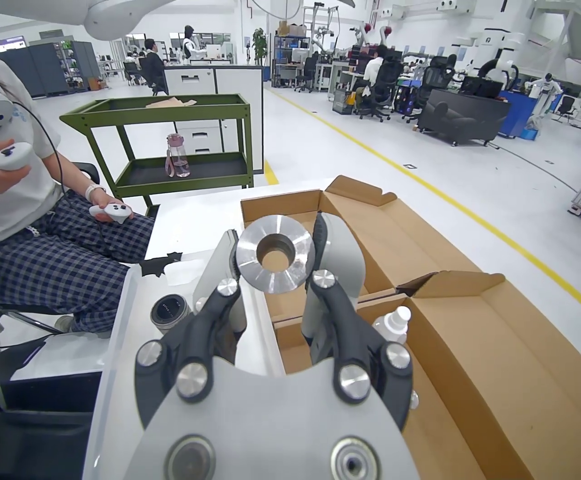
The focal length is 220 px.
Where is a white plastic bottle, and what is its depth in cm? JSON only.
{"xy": [392, 325], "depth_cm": 23.7}
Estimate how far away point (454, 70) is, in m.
3.19
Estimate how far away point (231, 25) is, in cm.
524.3
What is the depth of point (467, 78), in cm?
290.3
